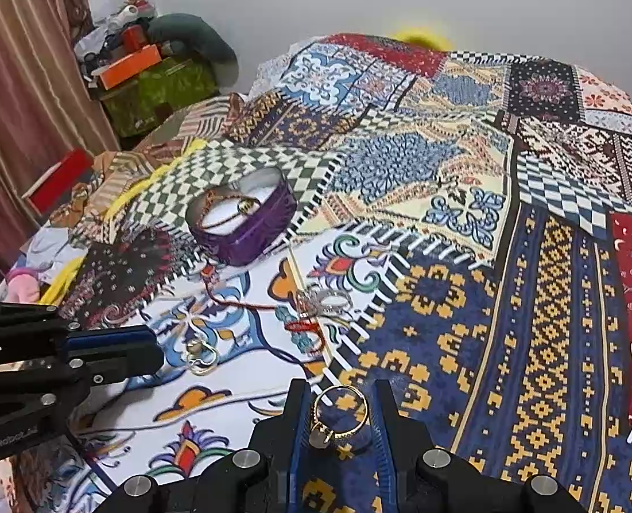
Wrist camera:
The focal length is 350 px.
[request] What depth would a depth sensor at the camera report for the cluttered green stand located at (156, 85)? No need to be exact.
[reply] about 1.36 m
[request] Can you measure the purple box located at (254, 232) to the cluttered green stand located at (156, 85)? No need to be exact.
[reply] about 1.49 m
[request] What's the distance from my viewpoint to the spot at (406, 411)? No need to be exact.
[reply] about 0.13 m
